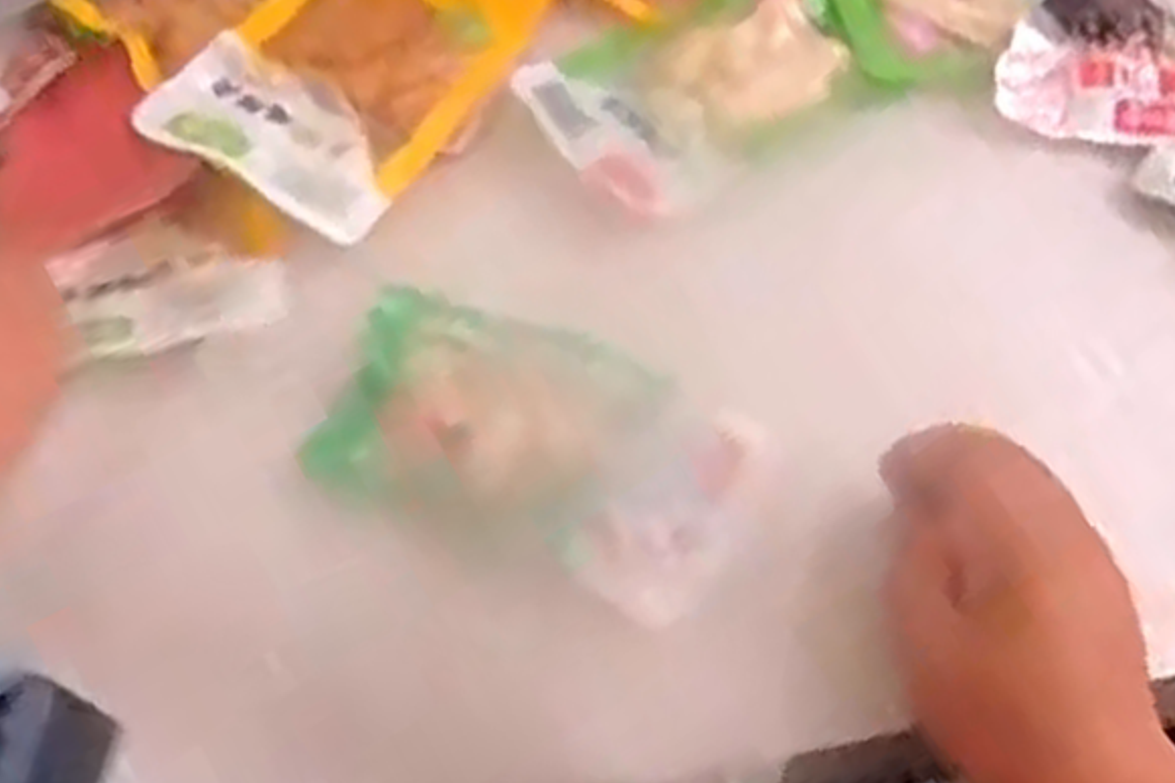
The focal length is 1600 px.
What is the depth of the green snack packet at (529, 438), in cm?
47.3
